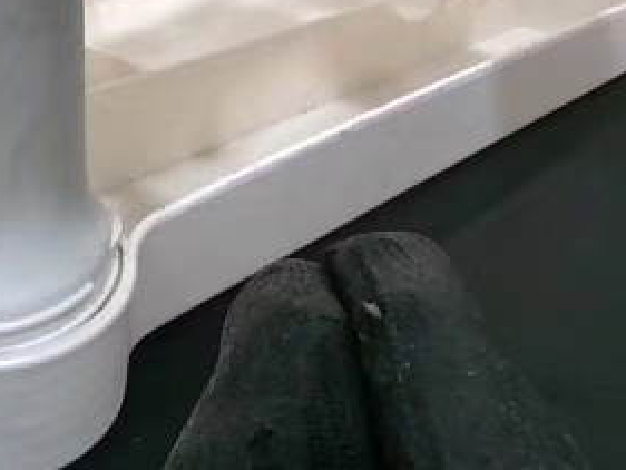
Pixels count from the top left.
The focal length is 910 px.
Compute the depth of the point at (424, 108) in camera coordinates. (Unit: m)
0.190 meters

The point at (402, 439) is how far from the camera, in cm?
6.4 centimeters

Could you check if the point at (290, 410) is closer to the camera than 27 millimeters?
no

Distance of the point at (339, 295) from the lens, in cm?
8.2 centimeters

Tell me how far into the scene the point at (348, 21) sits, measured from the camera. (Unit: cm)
22.4 centimeters

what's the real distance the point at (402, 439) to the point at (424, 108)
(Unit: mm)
134 millimeters

